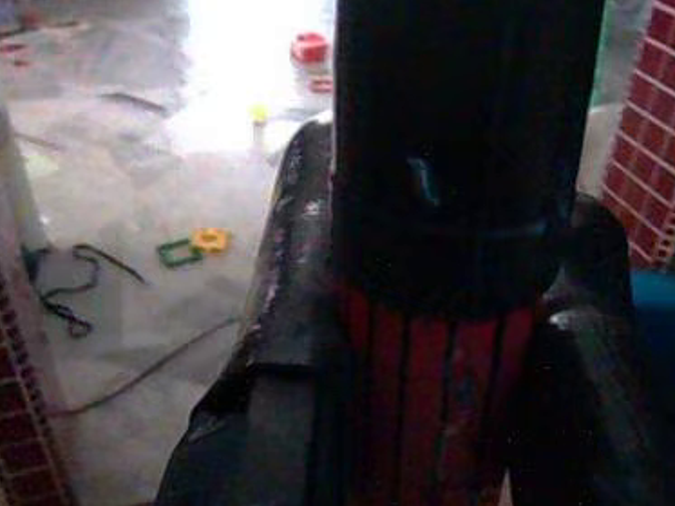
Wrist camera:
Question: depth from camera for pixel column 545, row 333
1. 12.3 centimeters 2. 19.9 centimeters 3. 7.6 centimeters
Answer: 3

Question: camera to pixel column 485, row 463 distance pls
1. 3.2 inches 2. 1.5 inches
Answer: 1

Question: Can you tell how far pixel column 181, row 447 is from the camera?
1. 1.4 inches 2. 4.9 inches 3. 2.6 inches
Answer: 3

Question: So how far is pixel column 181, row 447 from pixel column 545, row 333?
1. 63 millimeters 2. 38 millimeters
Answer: 2

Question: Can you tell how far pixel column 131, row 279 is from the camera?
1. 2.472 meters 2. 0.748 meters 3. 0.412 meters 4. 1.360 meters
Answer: 4

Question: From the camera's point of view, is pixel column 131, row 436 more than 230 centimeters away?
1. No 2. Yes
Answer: 1

